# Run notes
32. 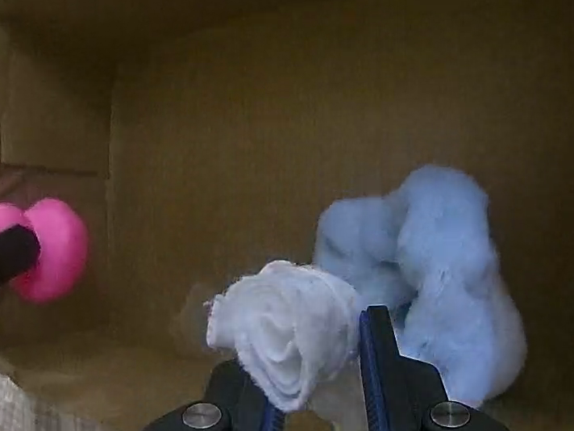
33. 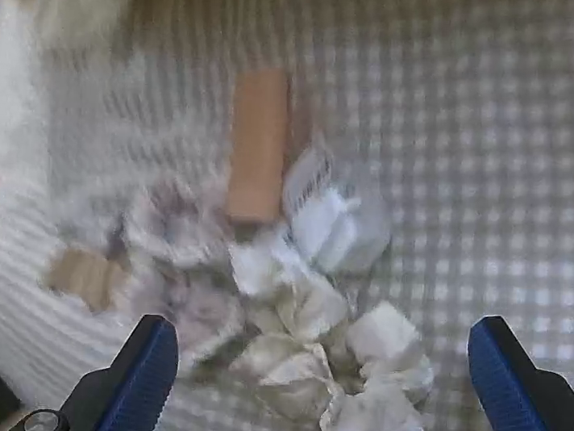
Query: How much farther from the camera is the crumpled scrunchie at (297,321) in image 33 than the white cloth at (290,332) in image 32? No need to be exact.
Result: 25 mm
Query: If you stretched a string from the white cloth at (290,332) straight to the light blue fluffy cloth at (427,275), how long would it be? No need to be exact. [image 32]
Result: Around 64 mm
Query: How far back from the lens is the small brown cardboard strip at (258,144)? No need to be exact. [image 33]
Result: Around 160 mm
